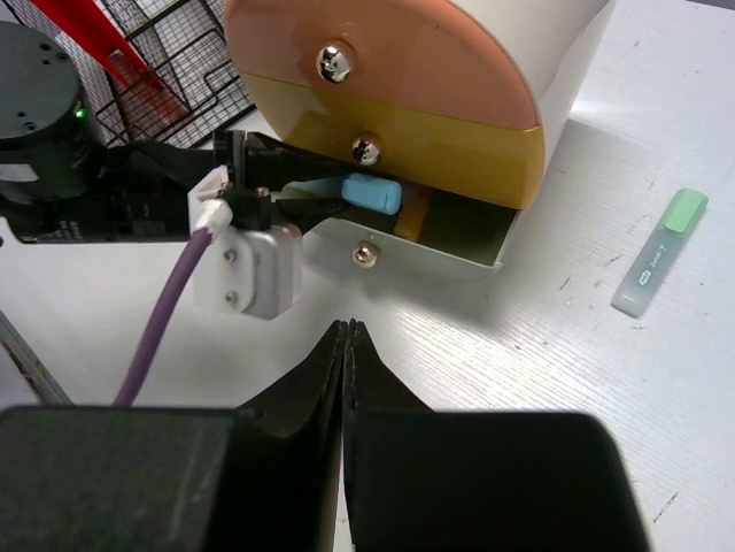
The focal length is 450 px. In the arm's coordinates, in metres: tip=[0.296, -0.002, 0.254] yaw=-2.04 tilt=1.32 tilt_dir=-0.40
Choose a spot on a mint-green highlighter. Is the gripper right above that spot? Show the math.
Mint-green highlighter: pixel (644, 278)
Going straight down, the gripper lands at: (435, 424)
Offset right in the picture ≈ 0.173 m
Offset up in the picture ≈ 0.102 m
Picture right, in the arm's axes = (cos(yaw), sin(yaw)) = (cos(-2.04), sin(-2.04)) = (-0.452, -0.892)
Picture up, in the arm's axes = (-sin(yaw), cos(yaw)) = (0.892, -0.452)
Move = offset right × picture right + offset up × picture up = 0.173 × (-0.452, -0.892) + 0.102 × (0.892, -0.452) = (0.013, -0.200) m
Target = tip + move = (0.296, -0.002) + (0.013, -0.200) = (0.309, -0.202) m
Distance to move = √(0.013² + (-0.200)²) = 0.200 m
Lined up (within 0.02 m)? 0.200 ≥ 0.02, so no
